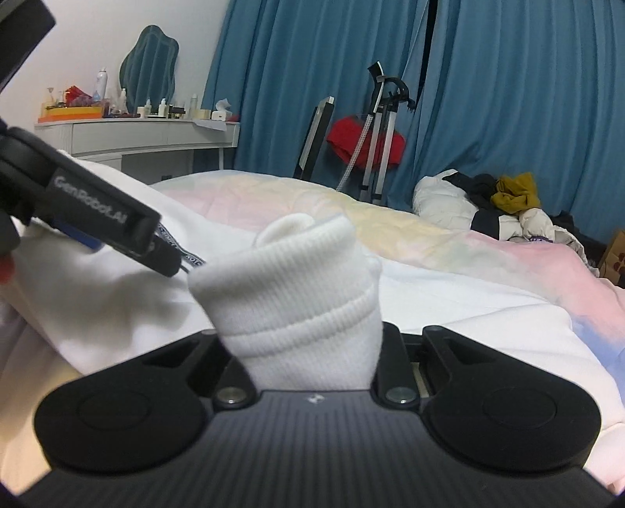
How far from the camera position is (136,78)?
46.90 inches

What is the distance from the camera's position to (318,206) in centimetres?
51.6

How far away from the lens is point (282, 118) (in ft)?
5.66

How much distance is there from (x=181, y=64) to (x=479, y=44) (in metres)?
1.82

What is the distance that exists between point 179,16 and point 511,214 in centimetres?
214.1

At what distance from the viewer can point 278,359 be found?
0.07 m

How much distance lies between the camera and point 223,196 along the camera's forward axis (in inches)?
19.37

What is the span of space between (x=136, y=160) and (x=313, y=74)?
120.7cm

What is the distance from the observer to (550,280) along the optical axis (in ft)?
1.24

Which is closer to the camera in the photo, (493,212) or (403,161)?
(493,212)

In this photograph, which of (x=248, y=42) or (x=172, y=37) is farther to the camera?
(x=248, y=42)

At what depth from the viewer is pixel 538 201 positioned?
969 millimetres

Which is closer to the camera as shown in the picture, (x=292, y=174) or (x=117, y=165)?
(x=117, y=165)

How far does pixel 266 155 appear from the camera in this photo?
1.84 m

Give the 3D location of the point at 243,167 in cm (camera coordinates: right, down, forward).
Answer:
(-52.0, -53.5, 192.0)

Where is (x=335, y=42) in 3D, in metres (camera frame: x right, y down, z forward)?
(0.100, -1.221, 1.446)

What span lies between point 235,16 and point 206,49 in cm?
32.2

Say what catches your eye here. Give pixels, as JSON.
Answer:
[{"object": "trousers", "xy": [98, 296]}]
